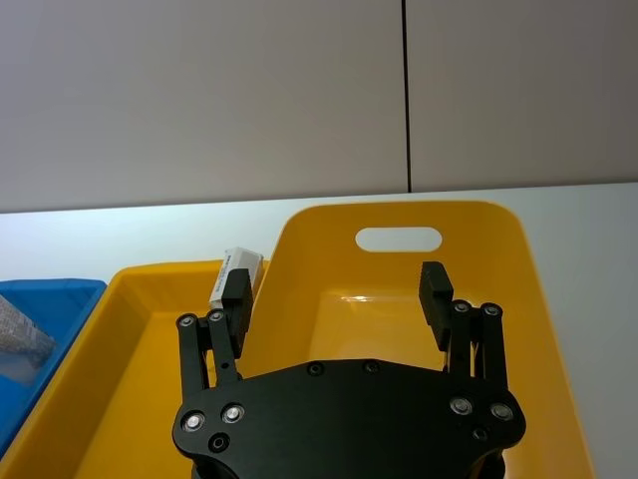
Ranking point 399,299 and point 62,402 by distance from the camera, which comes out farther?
Point 399,299 is the more distant one.

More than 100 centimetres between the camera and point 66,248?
Nope

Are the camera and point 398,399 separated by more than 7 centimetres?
Yep

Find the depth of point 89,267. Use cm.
53.4 centimetres from the camera.

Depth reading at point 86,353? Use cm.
It's about 36.1 centimetres away.

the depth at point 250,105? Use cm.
About 48.2 centimetres.

